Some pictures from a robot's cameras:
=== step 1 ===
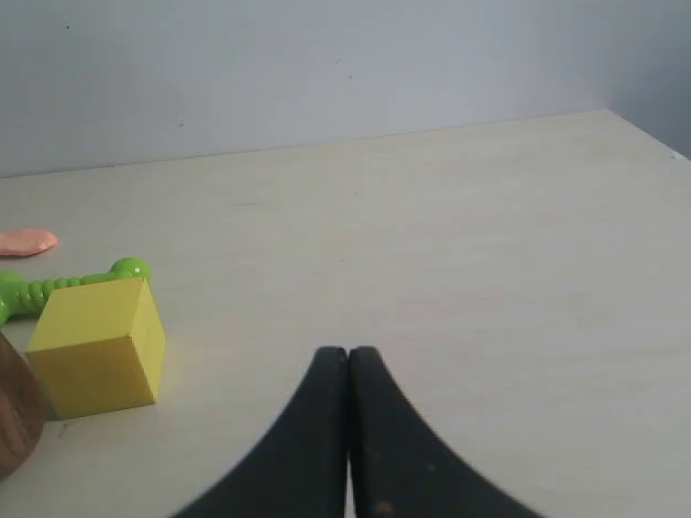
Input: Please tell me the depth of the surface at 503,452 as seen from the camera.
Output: 310 millimetres
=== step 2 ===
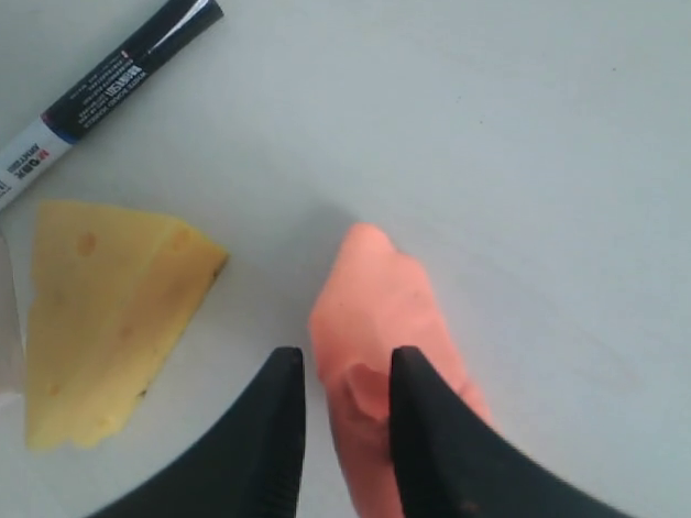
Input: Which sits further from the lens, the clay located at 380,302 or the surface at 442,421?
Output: The clay located at 380,302
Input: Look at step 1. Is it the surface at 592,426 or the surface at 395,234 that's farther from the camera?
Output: The surface at 395,234
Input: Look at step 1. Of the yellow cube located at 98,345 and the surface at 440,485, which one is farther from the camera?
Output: The yellow cube located at 98,345
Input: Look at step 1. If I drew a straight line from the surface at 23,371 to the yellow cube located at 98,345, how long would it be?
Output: 43 millimetres
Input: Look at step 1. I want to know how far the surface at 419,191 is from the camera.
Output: 567 millimetres
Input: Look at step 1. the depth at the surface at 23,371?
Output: 318 millimetres
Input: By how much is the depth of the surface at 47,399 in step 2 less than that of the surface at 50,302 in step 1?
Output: 207 millimetres
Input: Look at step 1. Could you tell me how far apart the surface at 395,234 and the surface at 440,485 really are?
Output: 436 millimetres
